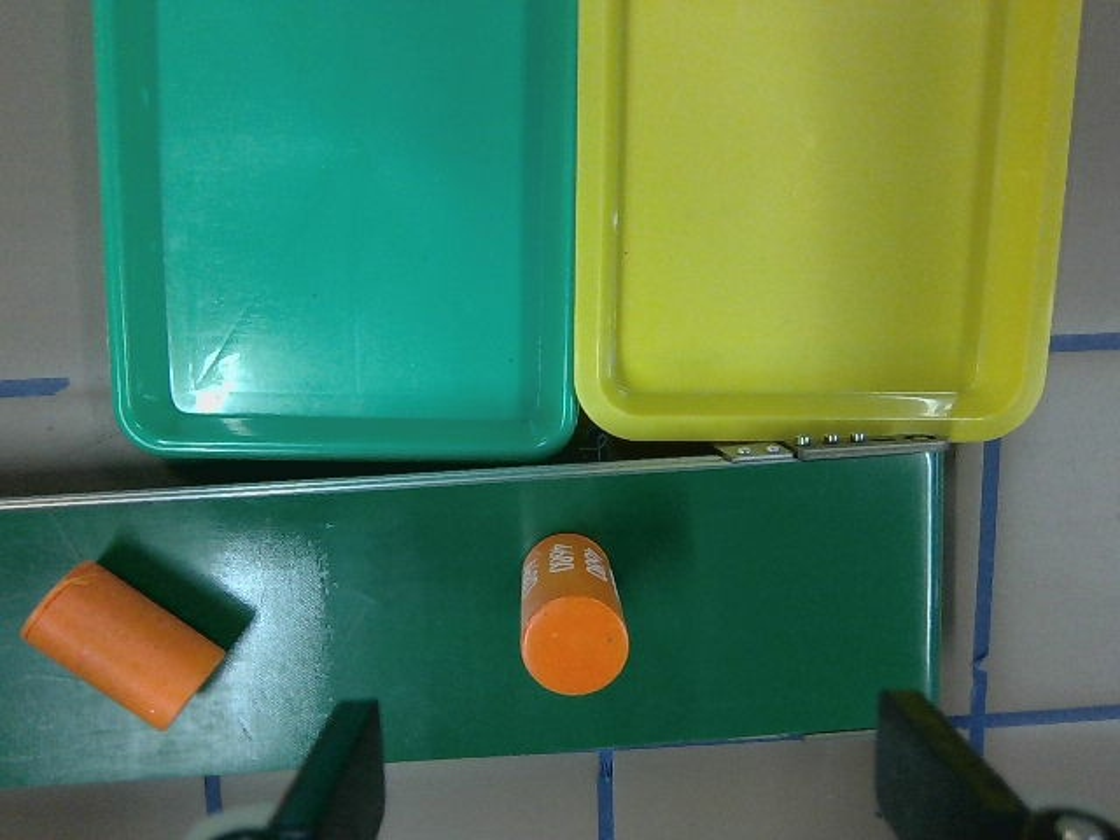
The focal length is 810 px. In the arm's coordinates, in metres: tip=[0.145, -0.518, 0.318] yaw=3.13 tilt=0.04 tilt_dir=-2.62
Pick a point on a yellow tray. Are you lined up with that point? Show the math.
Yellow tray: at (818, 226)
Spot straight below the gripper: (571, 490)
Offset right in the picture: about 0.147 m
Offset up in the picture: about 0.137 m
Picture right, in the arm's axes = (cos(yaw), sin(yaw)) = (cos(3.13), sin(3.13)) = (-1.000, 0.012)
Picture up, in the arm's axes = (-sin(yaw), cos(yaw)) = (-0.012, -1.000)
Move = offset right * picture right + offset up * picture up = 0.147 * (-1.000, 0.012) + 0.137 * (-0.012, -1.000) = (-0.149, -0.135) m
New position = tip + move = (0.145, -0.518) + (-0.149, -0.135) = (-0.004, -0.653) m
Distance to move = sqrt((-0.149)^2 + (-0.135)^2) = 0.201 m
Lined up (within 0.02 m)? 0.201 >= 0.02, so no
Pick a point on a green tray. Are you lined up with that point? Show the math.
Green tray: at (340, 182)
Spot straight below the gripper: (571, 490)
Offset right in the picture: about -0.121 m
Offset up in the picture: about 0.166 m
Picture right, in the arm's axes = (cos(yaw), sin(yaw)) = (cos(3.13), sin(3.13)) = (-1.000, 0.012)
Picture up, in the arm's axes = (-sin(yaw), cos(yaw)) = (-0.012, -1.000)
Move = offset right * picture right + offset up * picture up = -0.121 * (-1.000, 0.012) + 0.166 * (-0.012, -1.000) = (0.119, -0.167) m
New position = tip + move = (0.145, -0.518) + (0.119, -0.167) = (0.264, -0.685) m
Distance to move = sqrt(0.119^2 + (-0.167)^2) = 0.205 m
Lined up (within 0.02 m)? 0.205 >= 0.02, so no
